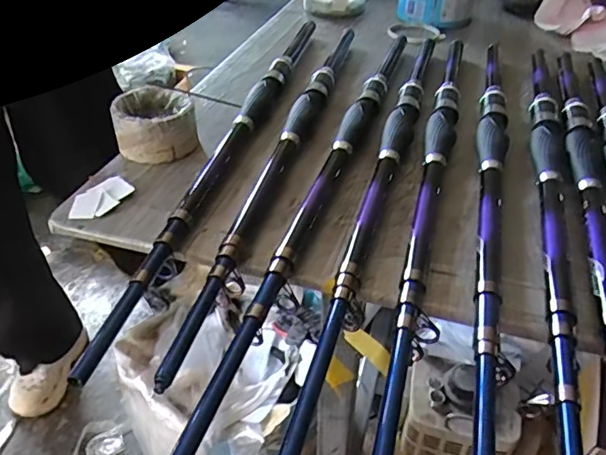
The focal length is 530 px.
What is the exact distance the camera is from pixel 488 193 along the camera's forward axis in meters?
0.476

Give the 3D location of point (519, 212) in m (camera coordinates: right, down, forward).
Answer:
(0.195, -0.014, 0.476)

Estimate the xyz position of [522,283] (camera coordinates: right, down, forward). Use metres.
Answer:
(0.167, 0.042, 0.401)

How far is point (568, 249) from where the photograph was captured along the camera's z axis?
0.420m

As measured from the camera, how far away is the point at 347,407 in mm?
555

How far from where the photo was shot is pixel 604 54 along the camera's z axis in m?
0.784

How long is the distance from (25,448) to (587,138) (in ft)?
3.974

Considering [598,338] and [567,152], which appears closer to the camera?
[598,338]

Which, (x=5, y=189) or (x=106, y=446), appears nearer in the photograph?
(x=5, y=189)

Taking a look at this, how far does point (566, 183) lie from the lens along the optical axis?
0.482 m

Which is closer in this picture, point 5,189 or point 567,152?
point 567,152

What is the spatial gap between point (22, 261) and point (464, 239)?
920 millimetres

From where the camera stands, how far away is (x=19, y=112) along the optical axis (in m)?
0.912

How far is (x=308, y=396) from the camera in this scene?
1.023 ft

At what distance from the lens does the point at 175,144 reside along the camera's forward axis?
531 millimetres

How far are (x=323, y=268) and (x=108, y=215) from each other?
201 mm

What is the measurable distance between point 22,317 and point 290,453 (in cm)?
96.7

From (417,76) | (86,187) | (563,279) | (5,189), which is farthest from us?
(5,189)

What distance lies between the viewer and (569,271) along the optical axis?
40.1 centimetres

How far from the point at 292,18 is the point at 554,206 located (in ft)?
2.004

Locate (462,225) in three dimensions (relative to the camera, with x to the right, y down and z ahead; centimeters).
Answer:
(13.7, -0.1, 45.6)

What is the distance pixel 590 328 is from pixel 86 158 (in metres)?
0.867

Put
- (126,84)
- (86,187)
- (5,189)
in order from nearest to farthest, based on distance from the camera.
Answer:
(86,187)
(5,189)
(126,84)
